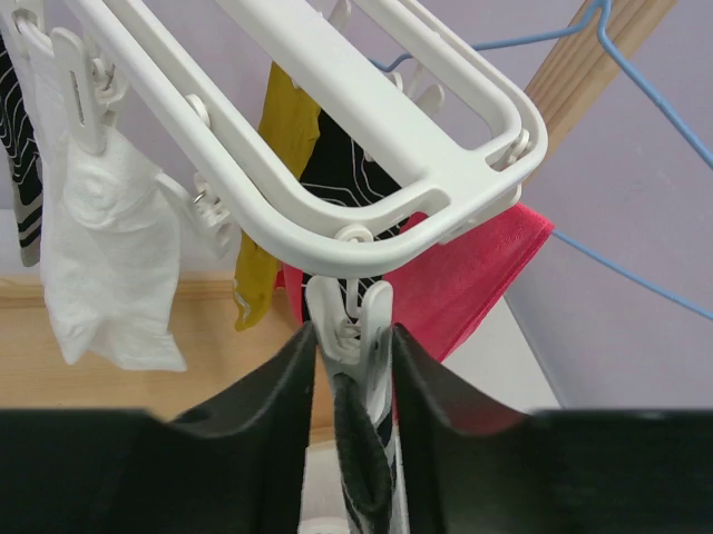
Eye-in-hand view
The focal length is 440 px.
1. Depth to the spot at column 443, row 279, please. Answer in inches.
The camera is 14.7 in from the spot at column 443, row 279.
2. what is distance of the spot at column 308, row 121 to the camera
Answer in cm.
Looks like 27.3 cm.
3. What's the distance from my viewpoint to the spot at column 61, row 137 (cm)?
Roughly 21.7 cm.
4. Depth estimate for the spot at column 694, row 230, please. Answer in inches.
Close to 22.1 in.
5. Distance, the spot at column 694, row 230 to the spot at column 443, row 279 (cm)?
approx 41.5 cm
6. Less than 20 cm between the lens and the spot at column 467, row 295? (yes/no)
no
